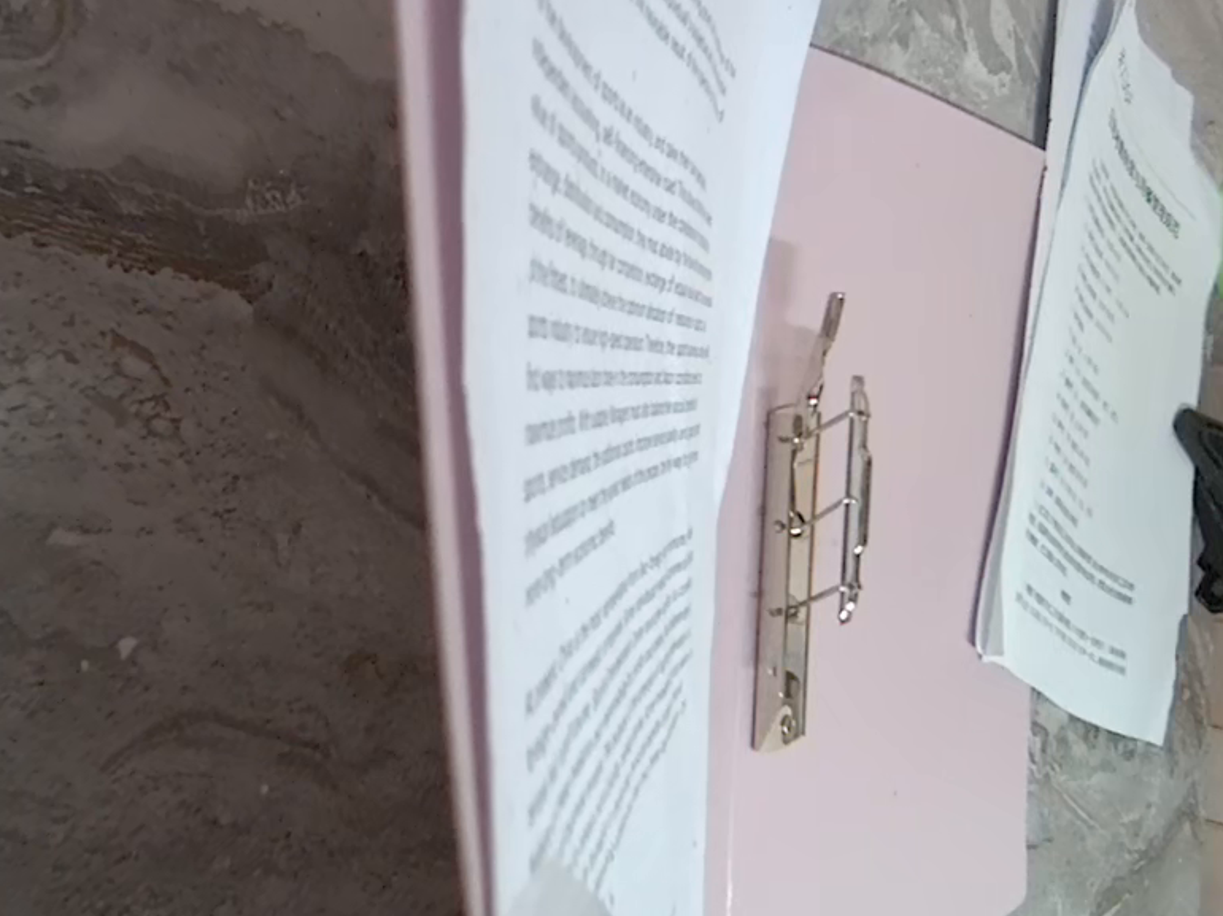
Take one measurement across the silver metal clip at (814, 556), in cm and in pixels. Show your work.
True span ≈ 12.6 cm
Edges: (807, 729), (824, 311)
Apparent span = √((824 − 807)² + (729 − 311)²) = 418 px
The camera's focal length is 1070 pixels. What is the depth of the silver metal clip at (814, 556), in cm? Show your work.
Depth = focal length × true span ÷ apparent span = 1070 × 12.6 ÷ 418 = 32.3 cm
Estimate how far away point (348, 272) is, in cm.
21.6
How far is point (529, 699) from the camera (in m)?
0.102
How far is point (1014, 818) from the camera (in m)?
0.474
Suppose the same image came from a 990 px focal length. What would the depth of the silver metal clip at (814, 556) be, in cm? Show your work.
Depth = focal length × true span ÷ apparent span = 990 × 12.6 ÷ 418 = 29.8 cm
